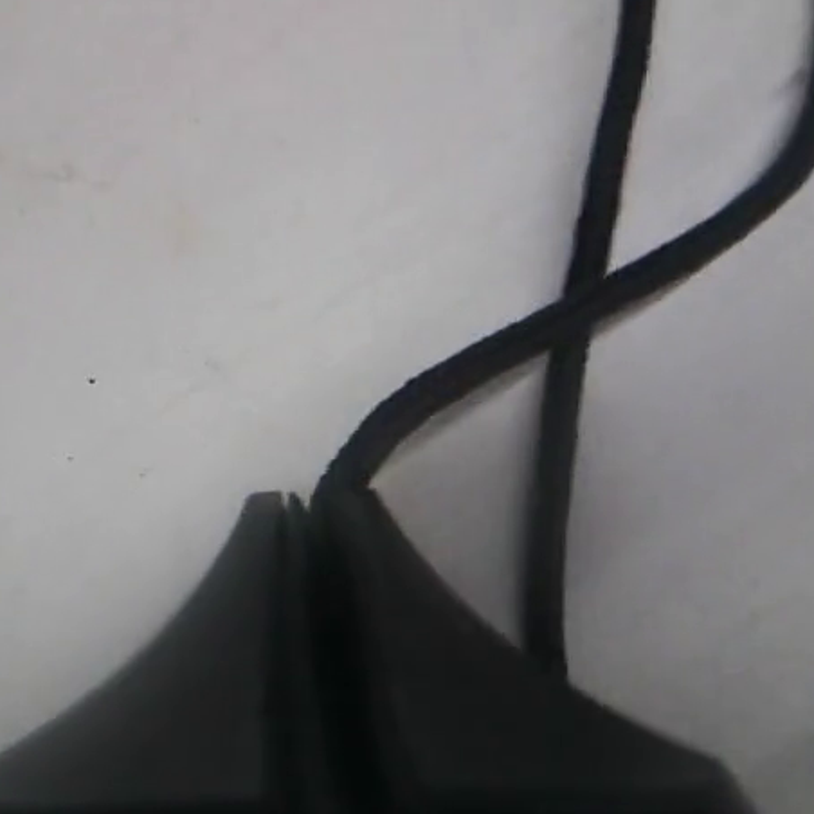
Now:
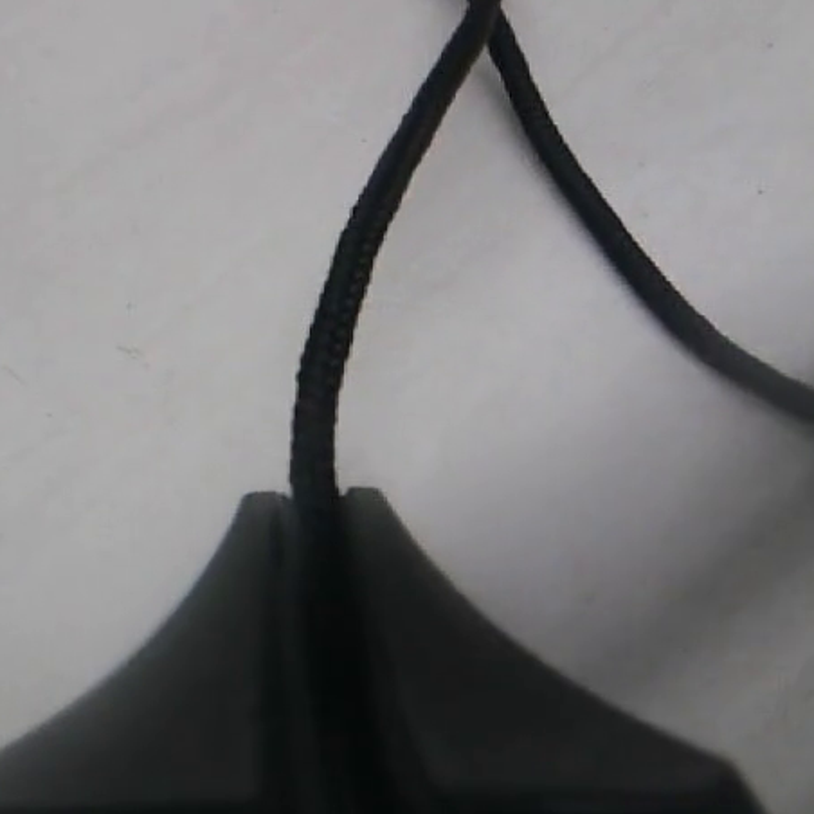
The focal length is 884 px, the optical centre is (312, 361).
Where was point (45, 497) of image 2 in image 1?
hidden
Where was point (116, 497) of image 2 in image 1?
hidden
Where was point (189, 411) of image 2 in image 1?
hidden
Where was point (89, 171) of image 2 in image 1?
[324, 300]
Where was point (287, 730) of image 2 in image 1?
on the gripper
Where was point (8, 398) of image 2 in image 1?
hidden
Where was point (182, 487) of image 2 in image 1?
hidden
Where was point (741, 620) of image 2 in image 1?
out of view
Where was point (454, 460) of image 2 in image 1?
out of view
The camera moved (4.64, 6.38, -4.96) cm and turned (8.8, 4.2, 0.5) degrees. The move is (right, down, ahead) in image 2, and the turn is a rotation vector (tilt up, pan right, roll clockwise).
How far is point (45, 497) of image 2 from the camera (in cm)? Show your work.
In image 1: hidden, so can't triangulate
Depth by eye ~ 20.8 cm
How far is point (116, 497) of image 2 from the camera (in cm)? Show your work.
In image 1: hidden, so can't triangulate
Depth by eye ~ 20.6 cm
